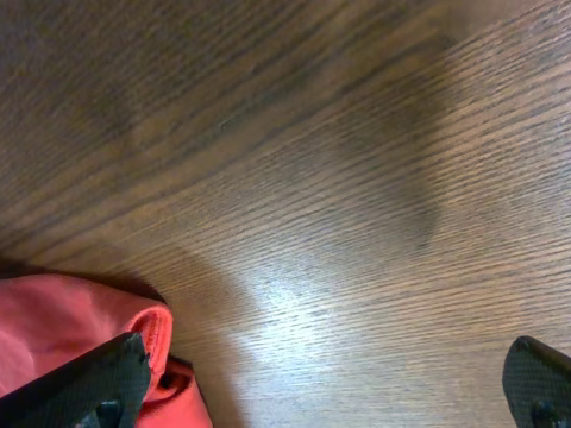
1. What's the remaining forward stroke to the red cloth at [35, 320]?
approximately 8.1 cm
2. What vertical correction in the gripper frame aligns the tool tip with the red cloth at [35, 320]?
down by 6.0 cm
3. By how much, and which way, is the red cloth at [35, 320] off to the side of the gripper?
left by 14.9 cm
